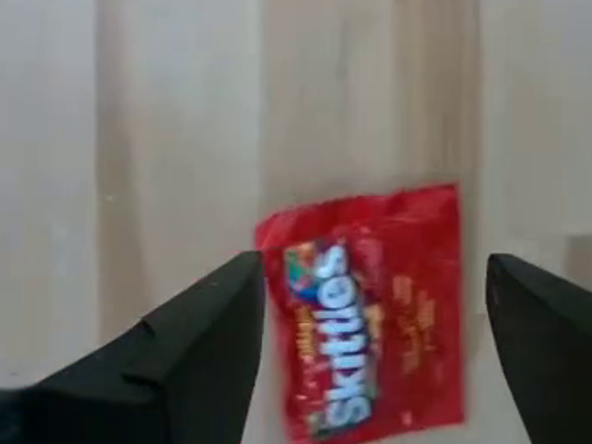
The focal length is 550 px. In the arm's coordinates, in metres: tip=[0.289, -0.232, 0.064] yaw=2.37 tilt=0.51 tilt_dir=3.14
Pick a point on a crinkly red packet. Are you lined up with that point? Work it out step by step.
Crinkly red packet: at (363, 250)
Where the gripper would land: (288, 244)
Error right in the picture ≈ 0.024 m
Error up in the picture ≈ -0.003 m
Picture right, in the arm's axes = (cos(yaw), sin(yaw)) = (cos(2.37), sin(2.37)) = (-0.717, 0.697)
Picture up, in the arm's axes = (-sin(yaw), cos(yaw)) = (-0.697, -0.717)
Move = error right × picture right + error up × picture up = 0.024 × (-0.717, 0.697) + (-0.003) × (-0.697, -0.717) = (-0.015, 0.019) m
Goal = tip + move = (0.289, -0.232) + (-0.015, 0.019) = (0.274, -0.213) m
Distance to move = √((-0.015)² + 0.019²) = 0.024 m
Lined up (within 0.02 m)? 0.024 ≥ 0.02, so no
